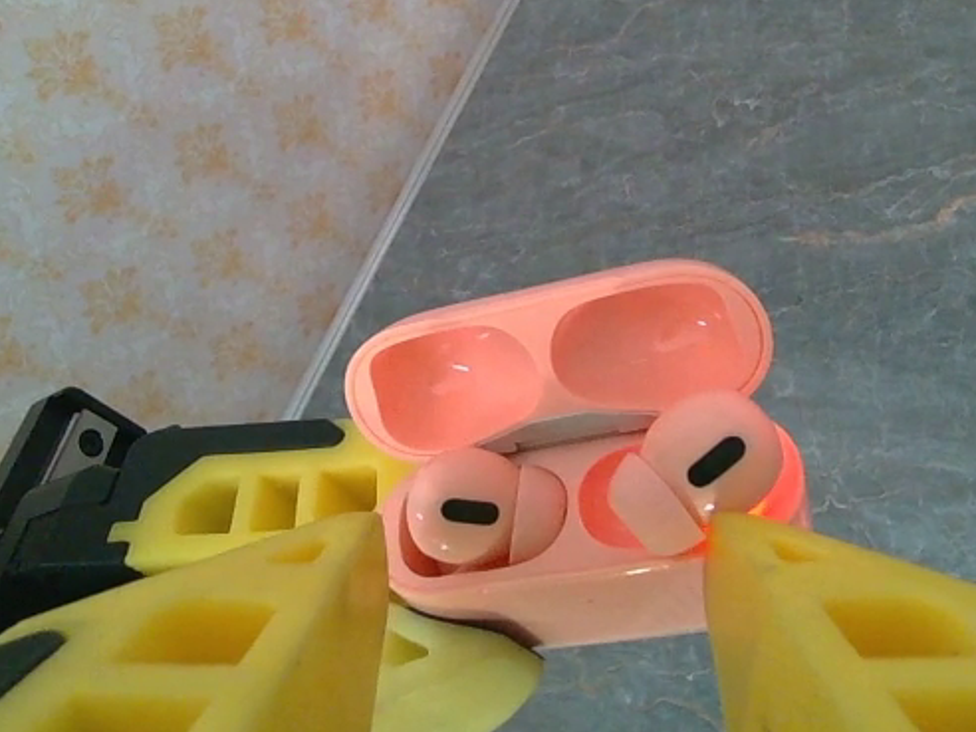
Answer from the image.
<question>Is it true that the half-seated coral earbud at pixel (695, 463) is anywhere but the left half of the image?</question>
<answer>yes</answer>
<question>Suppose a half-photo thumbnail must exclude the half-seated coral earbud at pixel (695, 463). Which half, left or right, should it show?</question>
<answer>left</answer>
